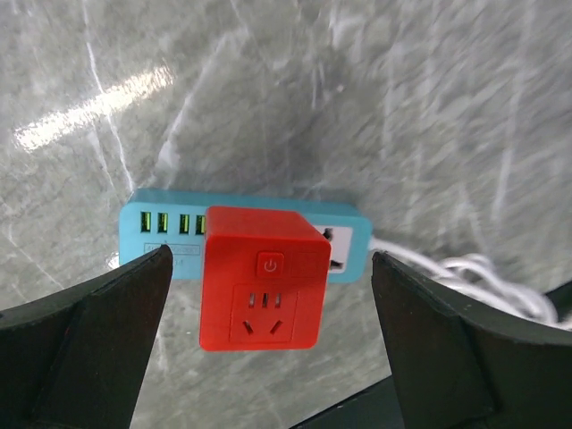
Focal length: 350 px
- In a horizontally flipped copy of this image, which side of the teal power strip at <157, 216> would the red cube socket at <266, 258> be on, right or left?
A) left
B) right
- A
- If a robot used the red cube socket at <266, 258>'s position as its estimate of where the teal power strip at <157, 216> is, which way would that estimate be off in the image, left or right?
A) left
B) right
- B
